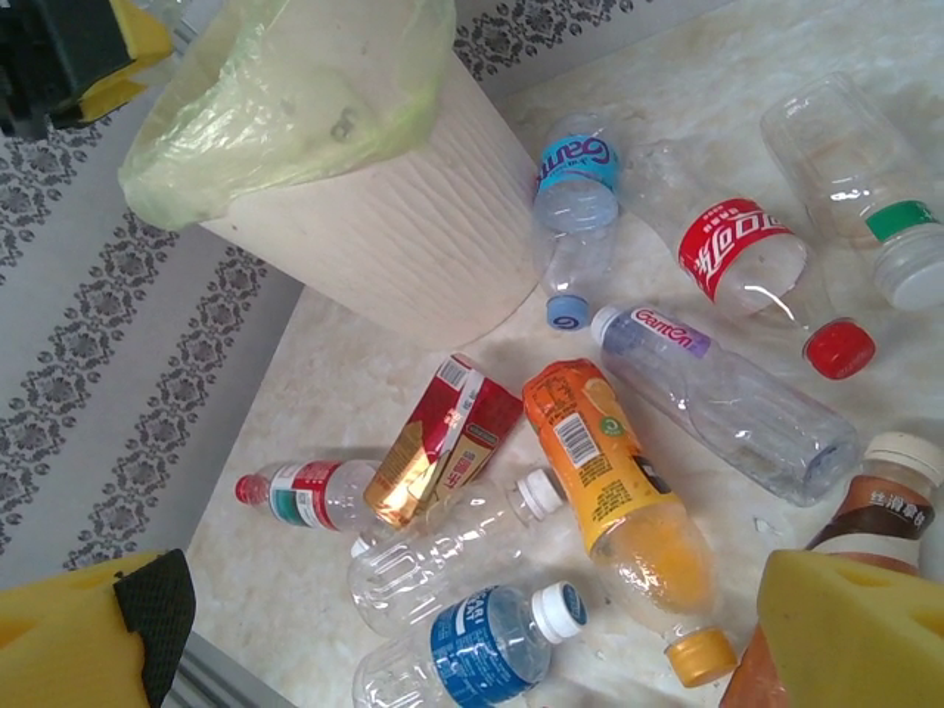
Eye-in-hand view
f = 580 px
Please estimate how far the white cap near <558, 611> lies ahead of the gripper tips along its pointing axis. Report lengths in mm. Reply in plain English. Around 169 mm forward.
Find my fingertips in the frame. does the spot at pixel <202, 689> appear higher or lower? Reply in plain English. The spot at pixel <202, 689> is lower in the frame.
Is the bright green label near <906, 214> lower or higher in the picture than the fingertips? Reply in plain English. The bright green label near <906, 214> is higher in the picture.
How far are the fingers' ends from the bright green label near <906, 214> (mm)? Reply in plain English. It's 335 mm.
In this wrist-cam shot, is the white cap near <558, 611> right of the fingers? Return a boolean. True
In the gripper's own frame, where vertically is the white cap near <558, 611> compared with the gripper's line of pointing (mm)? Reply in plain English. Roughly 203 mm down.
